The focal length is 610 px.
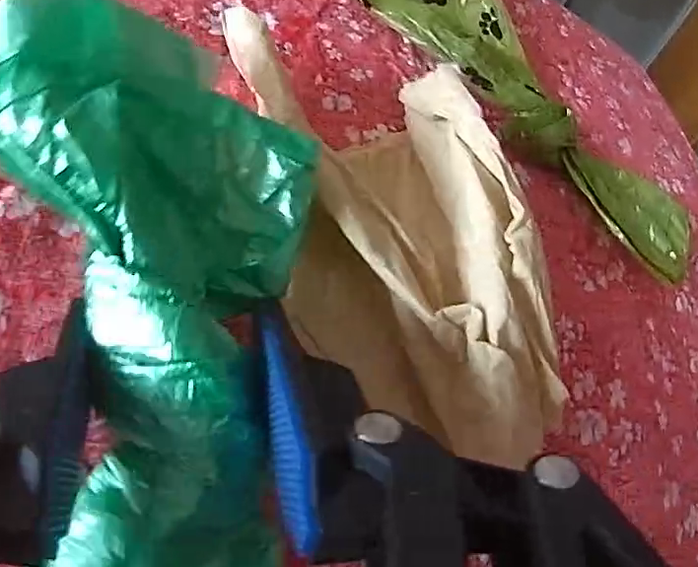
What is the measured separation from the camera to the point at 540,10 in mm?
317

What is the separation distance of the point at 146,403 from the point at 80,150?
0.157 feet

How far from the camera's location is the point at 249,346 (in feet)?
0.374

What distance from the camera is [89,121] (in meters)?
0.101

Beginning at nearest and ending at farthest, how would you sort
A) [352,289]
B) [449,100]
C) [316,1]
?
[352,289] → [449,100] → [316,1]

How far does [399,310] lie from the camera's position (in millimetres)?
141

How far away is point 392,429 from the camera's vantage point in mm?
87

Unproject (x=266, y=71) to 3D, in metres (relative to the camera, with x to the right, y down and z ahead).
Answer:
(-0.021, -0.058, 0.158)

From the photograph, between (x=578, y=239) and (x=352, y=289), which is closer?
(x=352, y=289)

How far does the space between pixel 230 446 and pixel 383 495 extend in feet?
0.121

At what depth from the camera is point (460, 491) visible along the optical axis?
0.082 meters

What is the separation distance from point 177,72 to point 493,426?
4.17 inches

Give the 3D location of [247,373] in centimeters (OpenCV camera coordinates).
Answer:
(-1.7, 1.6, 10.7)

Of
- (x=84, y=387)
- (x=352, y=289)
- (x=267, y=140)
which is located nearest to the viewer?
(x=84, y=387)

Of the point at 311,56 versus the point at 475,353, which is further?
the point at 311,56

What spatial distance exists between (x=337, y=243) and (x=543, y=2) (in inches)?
10.18

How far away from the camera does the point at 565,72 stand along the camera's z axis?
0.962 ft

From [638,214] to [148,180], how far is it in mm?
213

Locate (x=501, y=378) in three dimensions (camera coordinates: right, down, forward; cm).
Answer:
(3.6, 2.2, 13.6)

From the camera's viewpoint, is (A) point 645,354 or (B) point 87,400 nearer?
(B) point 87,400

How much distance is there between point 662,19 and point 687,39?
9.7 centimetres

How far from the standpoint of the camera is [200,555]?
0.324ft

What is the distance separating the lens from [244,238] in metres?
0.121
